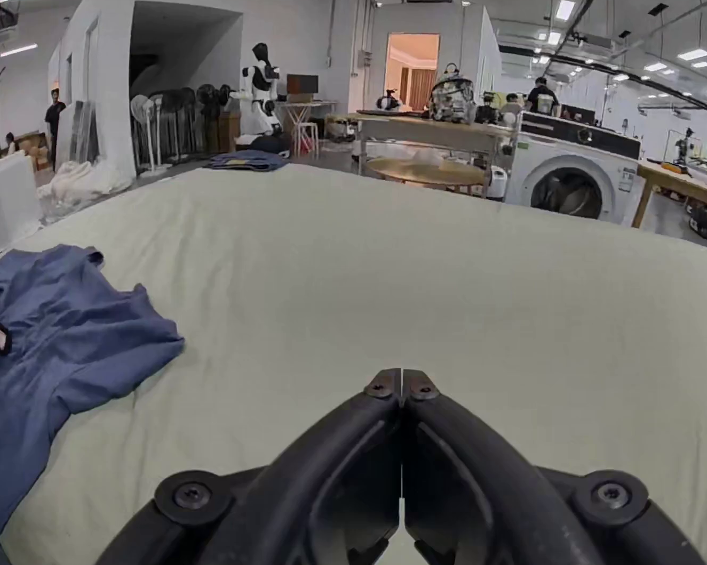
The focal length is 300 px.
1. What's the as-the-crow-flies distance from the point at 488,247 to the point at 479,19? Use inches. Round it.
252
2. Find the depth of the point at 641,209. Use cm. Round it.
96
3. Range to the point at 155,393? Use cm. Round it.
27
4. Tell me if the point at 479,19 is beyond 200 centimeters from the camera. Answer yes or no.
yes
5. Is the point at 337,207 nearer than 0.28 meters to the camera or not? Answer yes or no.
no
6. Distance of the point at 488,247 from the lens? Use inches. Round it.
21
